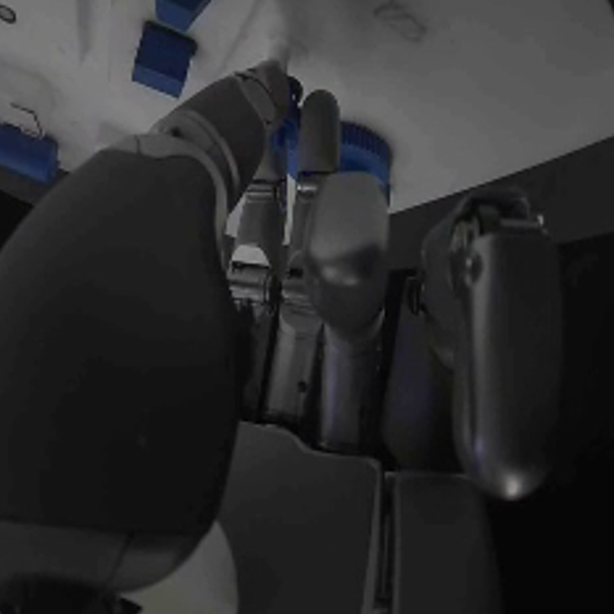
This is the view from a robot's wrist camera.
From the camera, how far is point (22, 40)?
~4.7 in
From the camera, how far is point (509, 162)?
~7.2 in
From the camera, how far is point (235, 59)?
~5.6 in
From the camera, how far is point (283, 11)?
~4.5 in
